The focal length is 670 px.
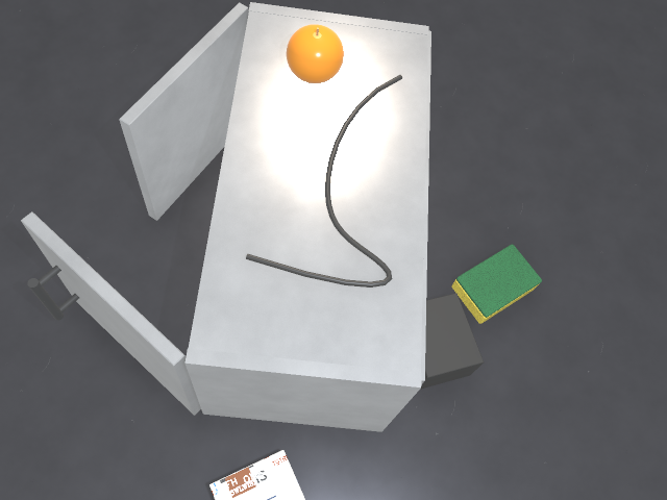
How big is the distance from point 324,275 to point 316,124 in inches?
7.30

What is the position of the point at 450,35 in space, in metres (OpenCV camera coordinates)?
(0.197, -0.360, 1.123)

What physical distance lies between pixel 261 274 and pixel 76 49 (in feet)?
1.958

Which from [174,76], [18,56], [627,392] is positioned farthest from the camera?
[18,56]

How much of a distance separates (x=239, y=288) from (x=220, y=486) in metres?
0.254

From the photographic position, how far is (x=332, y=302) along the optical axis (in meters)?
0.655

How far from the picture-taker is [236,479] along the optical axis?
75.8 centimetres

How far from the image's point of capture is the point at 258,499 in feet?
2.466

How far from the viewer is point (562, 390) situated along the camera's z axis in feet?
2.869

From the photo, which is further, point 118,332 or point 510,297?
point 510,297

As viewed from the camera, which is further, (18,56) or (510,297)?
(18,56)

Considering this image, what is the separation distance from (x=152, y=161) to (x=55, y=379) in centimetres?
29.1

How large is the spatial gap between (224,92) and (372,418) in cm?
45.7

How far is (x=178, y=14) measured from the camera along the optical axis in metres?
1.084

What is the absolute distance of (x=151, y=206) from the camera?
0.885m

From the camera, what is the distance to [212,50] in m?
0.789

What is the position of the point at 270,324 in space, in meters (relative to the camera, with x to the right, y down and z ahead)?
(-0.060, 0.071, 0.639)

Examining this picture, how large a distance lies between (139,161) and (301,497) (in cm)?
43.0

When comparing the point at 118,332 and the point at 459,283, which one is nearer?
the point at 118,332

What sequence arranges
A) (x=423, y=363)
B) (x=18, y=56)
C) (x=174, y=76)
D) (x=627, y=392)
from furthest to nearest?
1. (x=18, y=56)
2. (x=627, y=392)
3. (x=174, y=76)
4. (x=423, y=363)

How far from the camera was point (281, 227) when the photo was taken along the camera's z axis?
2.248 ft

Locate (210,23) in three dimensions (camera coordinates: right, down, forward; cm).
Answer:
(-20.0, -36.7, 108.2)

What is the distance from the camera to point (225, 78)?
0.861m
